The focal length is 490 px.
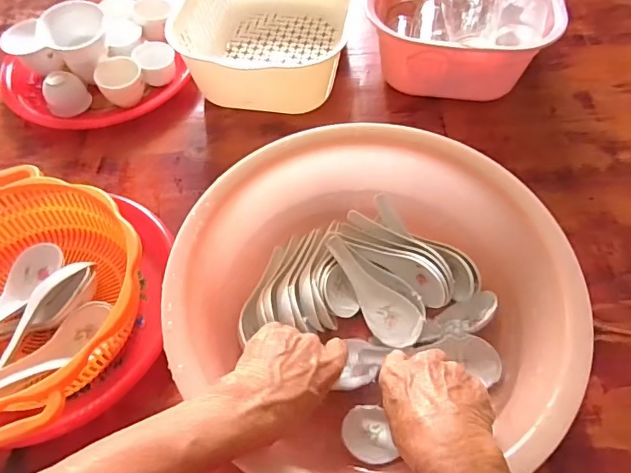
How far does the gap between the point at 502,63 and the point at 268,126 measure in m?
0.292

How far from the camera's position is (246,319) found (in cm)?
45.3

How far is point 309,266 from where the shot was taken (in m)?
0.484

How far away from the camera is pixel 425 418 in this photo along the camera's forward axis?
313mm

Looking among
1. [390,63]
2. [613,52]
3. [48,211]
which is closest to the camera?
[48,211]

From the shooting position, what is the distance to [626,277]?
1.662ft

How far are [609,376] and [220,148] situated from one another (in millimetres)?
481

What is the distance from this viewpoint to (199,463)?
28.9 centimetres

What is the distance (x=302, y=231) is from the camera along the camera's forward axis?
51.8cm

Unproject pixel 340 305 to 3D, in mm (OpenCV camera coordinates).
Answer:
(24, 63, 459)

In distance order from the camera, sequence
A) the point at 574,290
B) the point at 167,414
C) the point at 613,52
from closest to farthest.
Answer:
1. the point at 167,414
2. the point at 574,290
3. the point at 613,52

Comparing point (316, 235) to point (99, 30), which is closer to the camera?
point (316, 235)

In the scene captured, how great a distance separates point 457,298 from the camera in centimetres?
46.9

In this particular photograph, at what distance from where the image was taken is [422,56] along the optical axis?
0.574 m

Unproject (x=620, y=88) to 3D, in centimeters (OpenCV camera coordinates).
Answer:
(41.1, -20.1, 64.9)

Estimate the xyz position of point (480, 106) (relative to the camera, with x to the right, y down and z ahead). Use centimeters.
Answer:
(21.8, -17.2, 63.8)

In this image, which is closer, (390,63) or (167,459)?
(167,459)

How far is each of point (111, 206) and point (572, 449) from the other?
46.8cm

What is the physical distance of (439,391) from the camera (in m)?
0.331

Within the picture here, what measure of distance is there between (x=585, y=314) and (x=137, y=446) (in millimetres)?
326

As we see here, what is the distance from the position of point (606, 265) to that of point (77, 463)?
0.506 metres

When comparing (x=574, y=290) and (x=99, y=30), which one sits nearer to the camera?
(x=574, y=290)

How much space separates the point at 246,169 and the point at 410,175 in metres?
0.176
